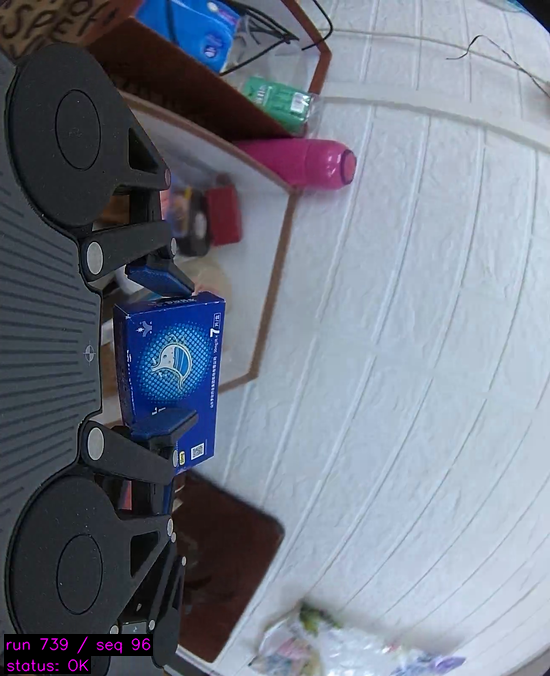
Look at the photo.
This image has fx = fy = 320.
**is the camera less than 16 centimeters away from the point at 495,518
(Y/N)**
N

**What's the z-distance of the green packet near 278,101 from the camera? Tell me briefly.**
Somewhere near 28.0 centimeters.

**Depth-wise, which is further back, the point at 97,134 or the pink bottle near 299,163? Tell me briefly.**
The pink bottle near 299,163 is farther.

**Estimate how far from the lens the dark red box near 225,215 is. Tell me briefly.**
It's roughly 34.6 centimeters from the lens.

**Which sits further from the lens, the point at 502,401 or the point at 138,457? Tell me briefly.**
The point at 502,401 is more distant.

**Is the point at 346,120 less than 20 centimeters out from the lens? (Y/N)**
N

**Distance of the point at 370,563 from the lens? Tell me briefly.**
40.7 centimeters.

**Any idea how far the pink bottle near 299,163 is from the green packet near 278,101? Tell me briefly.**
~8.3 centimeters

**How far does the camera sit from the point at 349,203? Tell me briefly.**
About 35.9 centimeters.

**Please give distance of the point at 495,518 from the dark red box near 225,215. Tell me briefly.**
Approximately 54.2 centimeters.

